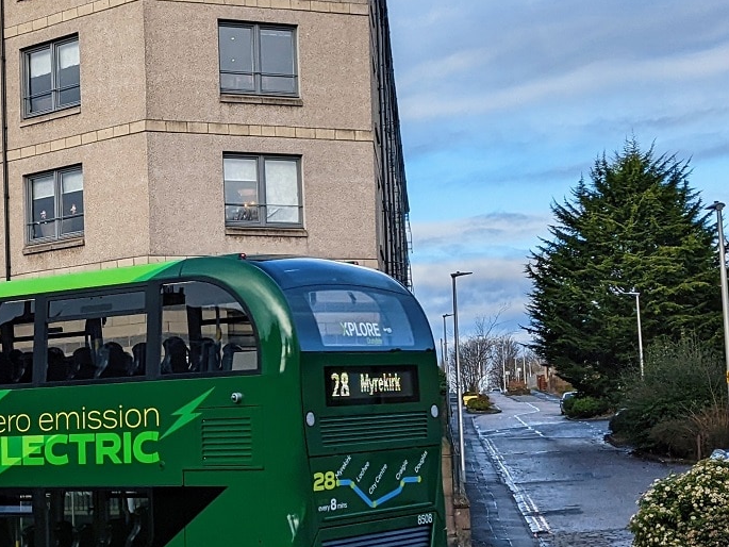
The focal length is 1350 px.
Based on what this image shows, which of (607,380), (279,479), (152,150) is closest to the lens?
(279,479)

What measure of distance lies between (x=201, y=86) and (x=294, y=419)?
1881 cm

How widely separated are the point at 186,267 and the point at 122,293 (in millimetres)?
796

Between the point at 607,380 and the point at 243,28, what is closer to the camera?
the point at 243,28

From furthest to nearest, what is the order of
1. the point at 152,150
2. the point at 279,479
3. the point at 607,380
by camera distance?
the point at 607,380, the point at 152,150, the point at 279,479

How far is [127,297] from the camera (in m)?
12.6

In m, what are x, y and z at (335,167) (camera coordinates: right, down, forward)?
(-0.67, -2.35, 30.26)

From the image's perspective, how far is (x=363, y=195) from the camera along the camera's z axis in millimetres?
30402

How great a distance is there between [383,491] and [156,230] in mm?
16985

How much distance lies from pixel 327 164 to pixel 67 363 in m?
17.7

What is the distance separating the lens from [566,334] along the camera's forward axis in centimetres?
6872

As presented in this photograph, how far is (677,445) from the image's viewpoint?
46.3 metres

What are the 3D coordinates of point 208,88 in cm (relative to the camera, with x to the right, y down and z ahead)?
(-343, -403, 2942)

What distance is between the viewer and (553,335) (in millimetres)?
70498

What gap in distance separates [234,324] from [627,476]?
1295 inches

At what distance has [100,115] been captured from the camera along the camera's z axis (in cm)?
2932

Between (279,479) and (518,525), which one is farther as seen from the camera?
(518,525)

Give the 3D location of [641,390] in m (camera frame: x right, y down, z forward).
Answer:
(10.21, 4.37, 51.27)

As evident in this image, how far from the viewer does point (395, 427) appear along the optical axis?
41.6 ft

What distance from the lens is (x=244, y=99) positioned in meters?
29.6

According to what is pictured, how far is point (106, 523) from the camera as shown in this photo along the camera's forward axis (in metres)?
12.7

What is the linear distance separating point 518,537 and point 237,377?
19.6 m
